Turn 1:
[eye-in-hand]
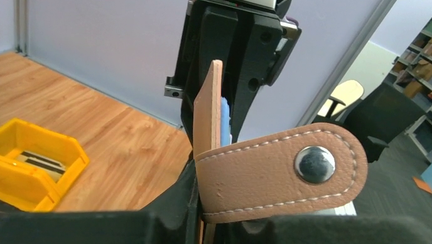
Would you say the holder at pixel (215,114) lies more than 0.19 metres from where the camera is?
No.
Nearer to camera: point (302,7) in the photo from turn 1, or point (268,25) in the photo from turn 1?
Point (268,25) in the photo from turn 1.
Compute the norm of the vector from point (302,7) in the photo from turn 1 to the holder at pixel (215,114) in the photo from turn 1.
0.76 metres.
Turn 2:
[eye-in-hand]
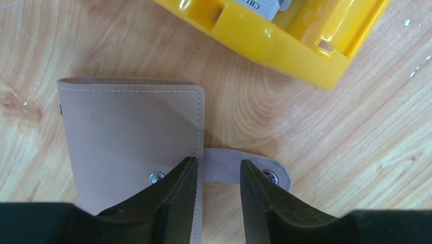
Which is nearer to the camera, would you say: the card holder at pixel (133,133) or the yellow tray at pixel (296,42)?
The yellow tray.
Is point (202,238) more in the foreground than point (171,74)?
No.
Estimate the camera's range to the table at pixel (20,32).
0.15 metres.
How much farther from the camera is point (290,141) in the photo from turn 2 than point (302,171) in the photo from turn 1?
0.09 metres.
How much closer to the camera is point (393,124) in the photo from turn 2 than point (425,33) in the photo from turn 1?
5.03 metres.
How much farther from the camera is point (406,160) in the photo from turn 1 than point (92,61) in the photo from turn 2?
3.48 metres.
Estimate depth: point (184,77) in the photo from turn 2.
0.15 metres.
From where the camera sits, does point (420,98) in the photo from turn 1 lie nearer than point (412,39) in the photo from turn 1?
No.
